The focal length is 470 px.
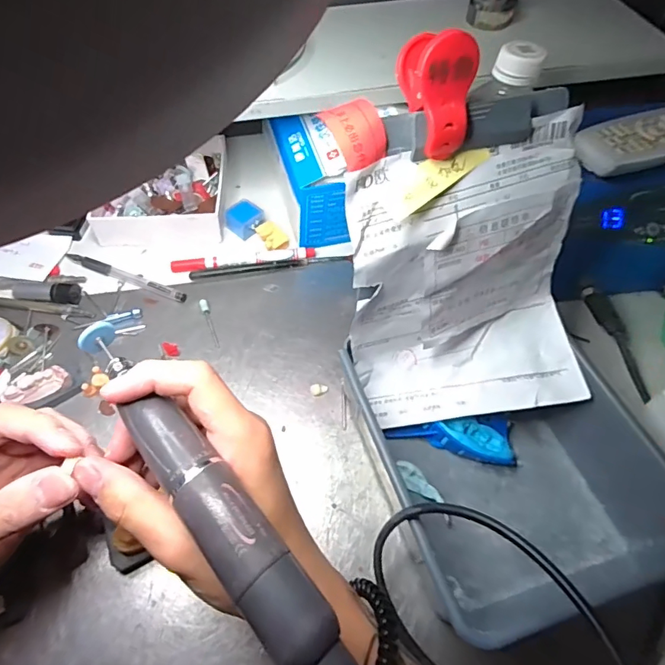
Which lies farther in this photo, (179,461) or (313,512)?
(313,512)

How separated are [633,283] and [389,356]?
0.763ft

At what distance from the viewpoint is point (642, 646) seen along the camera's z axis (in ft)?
1.04

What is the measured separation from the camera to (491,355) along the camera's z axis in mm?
351

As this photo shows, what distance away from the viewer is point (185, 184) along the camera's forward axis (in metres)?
0.45

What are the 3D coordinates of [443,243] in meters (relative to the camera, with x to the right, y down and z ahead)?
(0.060, -0.052, 0.271)

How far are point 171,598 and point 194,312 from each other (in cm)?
21.2

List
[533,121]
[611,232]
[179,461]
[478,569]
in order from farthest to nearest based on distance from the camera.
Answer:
1. [611,232]
2. [478,569]
3. [533,121]
4. [179,461]

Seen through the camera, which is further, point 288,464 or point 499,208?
point 288,464

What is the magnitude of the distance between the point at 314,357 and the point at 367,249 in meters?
0.14

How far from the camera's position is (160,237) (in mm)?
437

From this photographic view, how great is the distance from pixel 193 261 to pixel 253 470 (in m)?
0.27

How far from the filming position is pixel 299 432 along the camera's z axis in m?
0.36

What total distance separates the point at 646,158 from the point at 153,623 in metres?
0.48

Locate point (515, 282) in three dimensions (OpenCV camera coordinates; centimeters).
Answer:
(12.0, -3.7, 33.5)

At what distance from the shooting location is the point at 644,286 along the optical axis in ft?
1.44

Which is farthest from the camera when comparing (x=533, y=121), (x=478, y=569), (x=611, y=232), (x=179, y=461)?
(x=611, y=232)

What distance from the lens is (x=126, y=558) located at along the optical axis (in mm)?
291

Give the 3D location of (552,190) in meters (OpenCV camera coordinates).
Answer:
(0.125, -0.085, 0.285)

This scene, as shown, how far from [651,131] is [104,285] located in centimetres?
49.1

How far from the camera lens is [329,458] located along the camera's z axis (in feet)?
1.15

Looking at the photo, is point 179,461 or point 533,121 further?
point 533,121

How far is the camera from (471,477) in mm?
350
